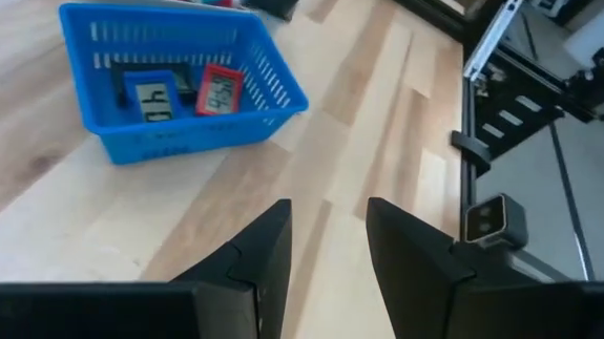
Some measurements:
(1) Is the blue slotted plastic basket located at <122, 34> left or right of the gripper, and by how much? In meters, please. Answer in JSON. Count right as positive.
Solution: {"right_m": -0.150}
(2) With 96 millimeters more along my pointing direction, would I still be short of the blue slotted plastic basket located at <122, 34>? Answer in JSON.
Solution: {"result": true}
